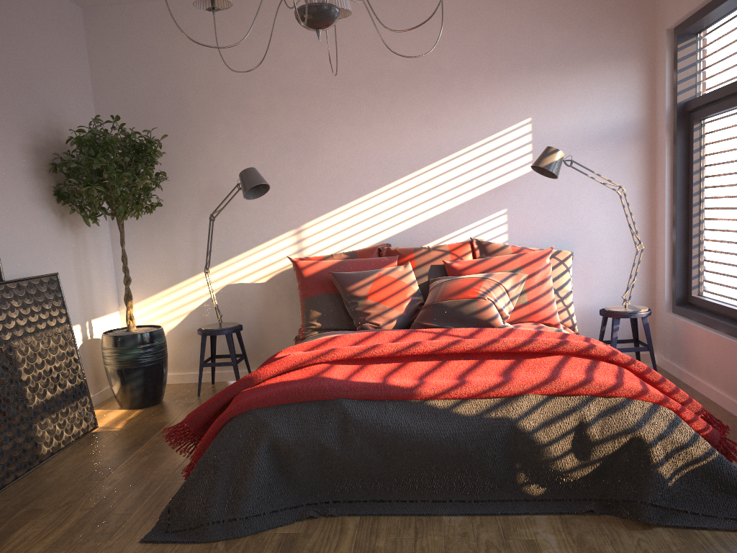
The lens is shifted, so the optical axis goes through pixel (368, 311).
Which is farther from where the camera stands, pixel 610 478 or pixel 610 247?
pixel 610 247

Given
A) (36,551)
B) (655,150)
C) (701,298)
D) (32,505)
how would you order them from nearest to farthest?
(36,551) → (32,505) → (701,298) → (655,150)

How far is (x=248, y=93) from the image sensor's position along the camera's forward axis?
4.77 meters

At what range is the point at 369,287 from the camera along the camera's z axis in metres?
4.12

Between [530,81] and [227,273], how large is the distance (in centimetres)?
268

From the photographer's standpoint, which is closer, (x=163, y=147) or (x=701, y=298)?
(x=701, y=298)

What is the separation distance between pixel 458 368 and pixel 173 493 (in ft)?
4.83

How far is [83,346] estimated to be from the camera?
4.56 meters

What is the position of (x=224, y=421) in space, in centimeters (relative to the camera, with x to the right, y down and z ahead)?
(-64, 49, 285)

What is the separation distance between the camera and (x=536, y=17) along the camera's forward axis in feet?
14.9

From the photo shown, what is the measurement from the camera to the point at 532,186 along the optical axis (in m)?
4.71

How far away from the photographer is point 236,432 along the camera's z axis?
274 centimetres

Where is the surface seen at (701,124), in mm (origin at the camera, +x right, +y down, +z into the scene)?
(2213, -1240, 4237)

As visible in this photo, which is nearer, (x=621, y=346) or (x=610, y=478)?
(x=610, y=478)

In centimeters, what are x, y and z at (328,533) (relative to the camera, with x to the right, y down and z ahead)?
(-16, 88, 253)

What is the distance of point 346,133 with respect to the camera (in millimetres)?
4760

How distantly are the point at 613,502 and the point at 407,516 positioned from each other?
825 mm

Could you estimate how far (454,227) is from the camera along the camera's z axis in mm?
4798

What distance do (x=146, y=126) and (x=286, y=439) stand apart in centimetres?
324

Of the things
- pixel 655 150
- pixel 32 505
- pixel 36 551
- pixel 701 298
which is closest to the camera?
pixel 36 551

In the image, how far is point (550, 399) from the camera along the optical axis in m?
2.69

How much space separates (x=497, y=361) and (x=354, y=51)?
9.32ft

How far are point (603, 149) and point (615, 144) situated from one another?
0.09 m
